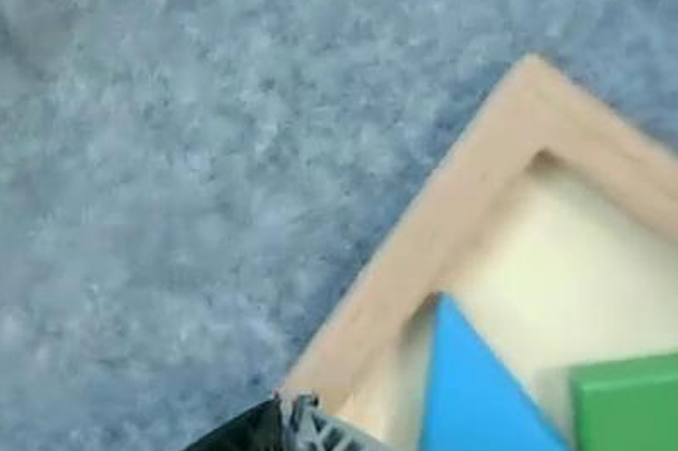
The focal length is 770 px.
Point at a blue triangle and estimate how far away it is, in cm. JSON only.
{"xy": [487, 443], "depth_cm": 12.7}
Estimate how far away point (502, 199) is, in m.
0.12
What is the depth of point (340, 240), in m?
0.13
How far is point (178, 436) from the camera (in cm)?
14.3
